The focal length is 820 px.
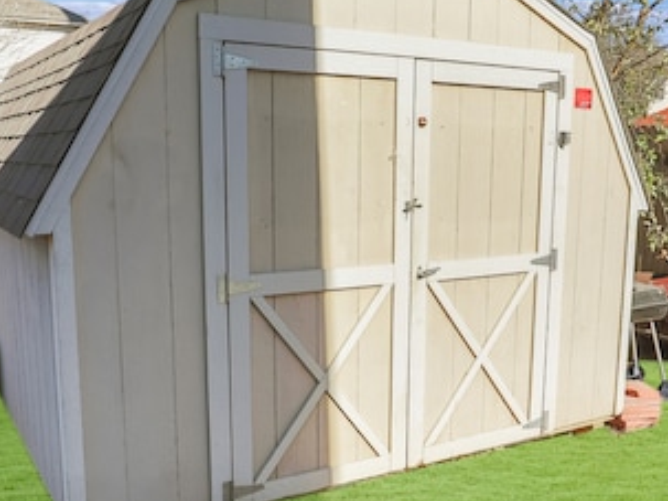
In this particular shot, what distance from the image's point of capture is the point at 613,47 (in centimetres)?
796

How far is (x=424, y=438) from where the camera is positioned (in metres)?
4.56

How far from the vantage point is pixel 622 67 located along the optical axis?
7.95 meters

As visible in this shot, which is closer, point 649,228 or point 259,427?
point 259,427

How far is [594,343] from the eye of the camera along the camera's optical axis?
17.1 ft

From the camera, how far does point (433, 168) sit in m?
4.38

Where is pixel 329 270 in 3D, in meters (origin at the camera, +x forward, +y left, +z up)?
(4.10, 0.02, -0.10)

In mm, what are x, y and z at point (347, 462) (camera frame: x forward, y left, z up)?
(4308, -73, -1133)

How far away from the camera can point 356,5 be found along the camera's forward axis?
13.2 ft

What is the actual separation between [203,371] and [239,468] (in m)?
0.53

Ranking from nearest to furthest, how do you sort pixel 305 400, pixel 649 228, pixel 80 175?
1. pixel 80 175
2. pixel 305 400
3. pixel 649 228

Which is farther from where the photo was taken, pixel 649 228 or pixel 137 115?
pixel 649 228

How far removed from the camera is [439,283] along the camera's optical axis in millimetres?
4479

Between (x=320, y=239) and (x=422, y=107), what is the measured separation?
894mm

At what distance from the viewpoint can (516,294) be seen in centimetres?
478

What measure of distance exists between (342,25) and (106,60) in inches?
44.1

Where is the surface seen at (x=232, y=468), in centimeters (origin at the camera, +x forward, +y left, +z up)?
(393, 49, -106)

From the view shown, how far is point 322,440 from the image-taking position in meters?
4.22

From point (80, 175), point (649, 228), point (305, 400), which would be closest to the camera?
point (80, 175)

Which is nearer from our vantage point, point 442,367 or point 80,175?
point 80,175

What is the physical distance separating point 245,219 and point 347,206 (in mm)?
559

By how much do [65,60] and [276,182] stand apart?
168cm

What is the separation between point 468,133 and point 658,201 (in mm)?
4413
